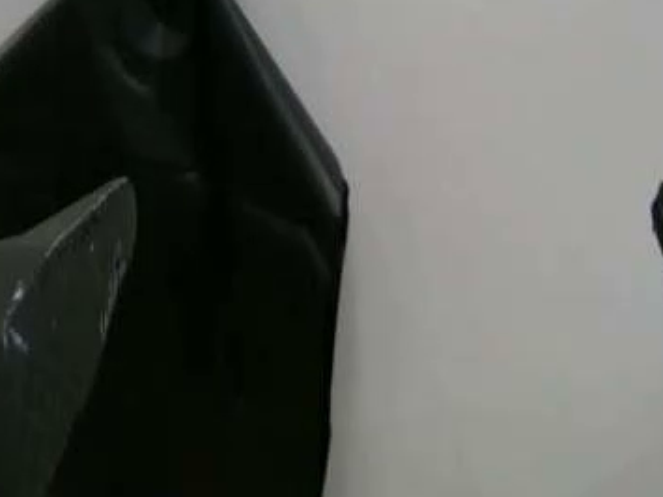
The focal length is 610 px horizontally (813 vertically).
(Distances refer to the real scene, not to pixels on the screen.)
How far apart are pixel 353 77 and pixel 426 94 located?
5.0 centimetres

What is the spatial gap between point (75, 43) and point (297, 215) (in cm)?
17.2

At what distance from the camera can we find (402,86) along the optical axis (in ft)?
1.330

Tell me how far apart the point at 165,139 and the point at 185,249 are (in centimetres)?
6.0

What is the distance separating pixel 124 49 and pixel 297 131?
12.8cm

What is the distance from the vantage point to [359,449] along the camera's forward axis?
1.555 feet

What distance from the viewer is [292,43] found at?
405mm

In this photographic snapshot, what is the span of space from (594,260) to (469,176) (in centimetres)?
9.8

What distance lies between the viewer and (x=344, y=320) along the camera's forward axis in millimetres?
449

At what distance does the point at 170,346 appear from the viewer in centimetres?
44.2

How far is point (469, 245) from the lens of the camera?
42.7cm

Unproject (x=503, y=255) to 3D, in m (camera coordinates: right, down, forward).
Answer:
(0.120, 0.003, 0.427)

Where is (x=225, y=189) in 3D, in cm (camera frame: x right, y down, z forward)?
(-7.1, -3.0, 40.3)

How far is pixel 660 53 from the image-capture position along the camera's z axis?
38.5cm

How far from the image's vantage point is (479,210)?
0.421m

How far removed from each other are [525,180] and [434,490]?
192 millimetres

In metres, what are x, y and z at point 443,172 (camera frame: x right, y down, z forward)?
(0.077, -0.040, 0.417)

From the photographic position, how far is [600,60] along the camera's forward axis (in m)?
0.390
